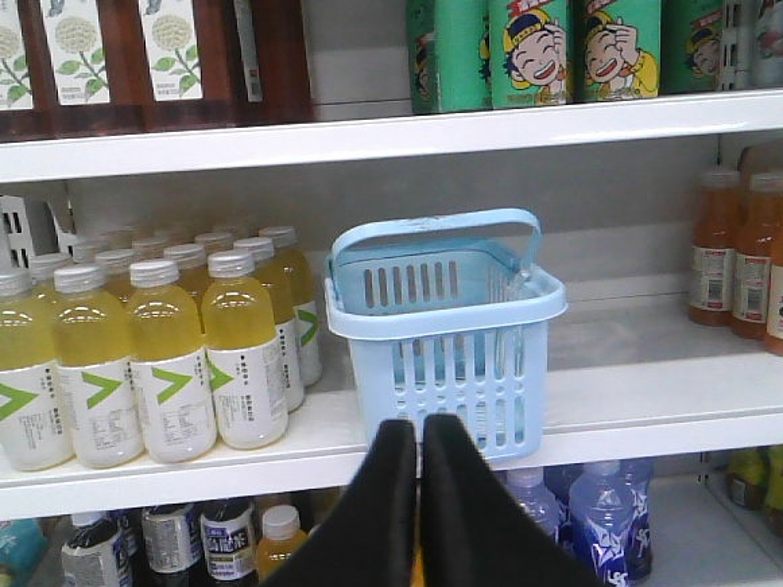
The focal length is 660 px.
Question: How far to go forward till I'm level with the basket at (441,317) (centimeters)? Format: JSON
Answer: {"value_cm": 36.0}

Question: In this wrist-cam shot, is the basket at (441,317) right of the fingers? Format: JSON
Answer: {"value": true}

